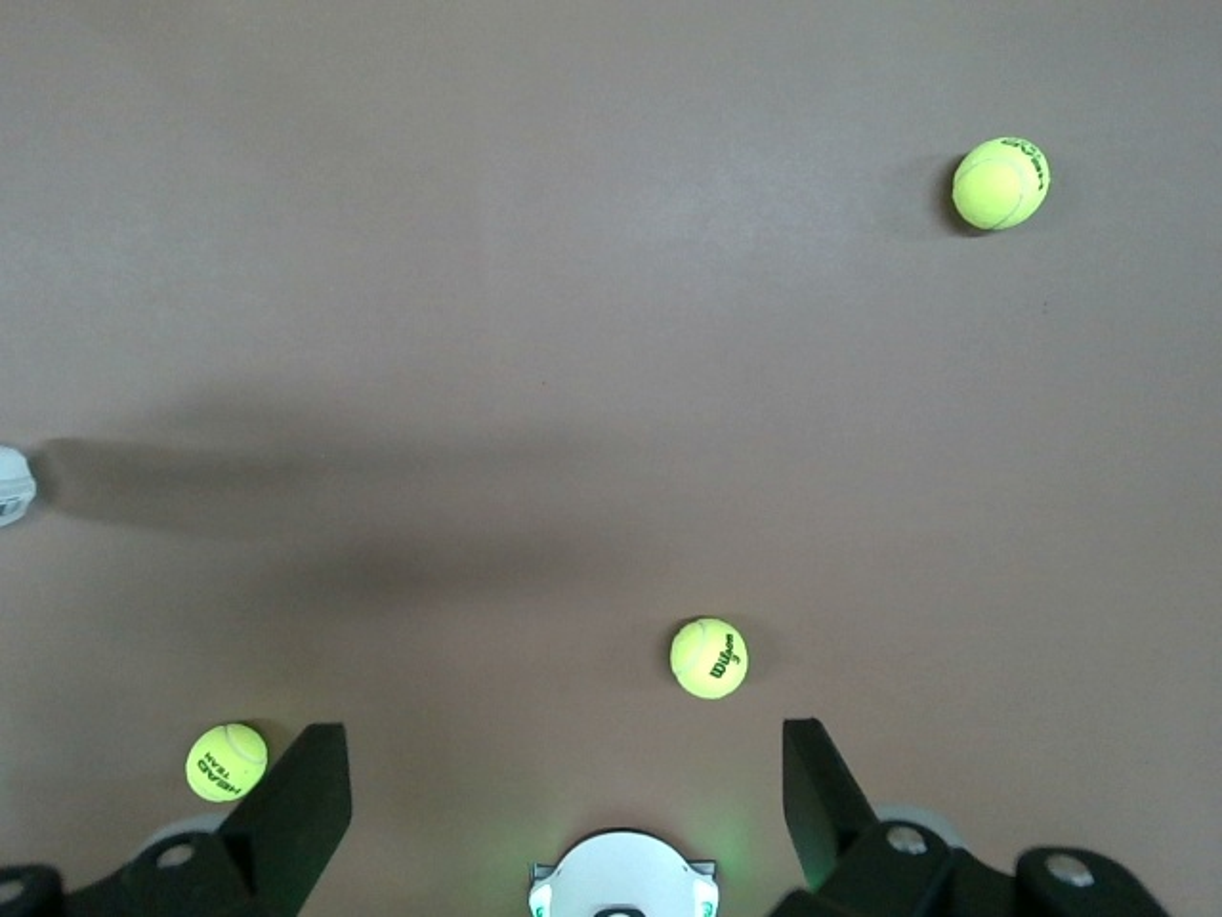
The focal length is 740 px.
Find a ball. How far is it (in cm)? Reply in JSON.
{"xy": [1003, 180], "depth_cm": 54.4}
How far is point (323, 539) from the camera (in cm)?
67.7
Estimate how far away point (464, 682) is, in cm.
70.4
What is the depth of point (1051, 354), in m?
0.627
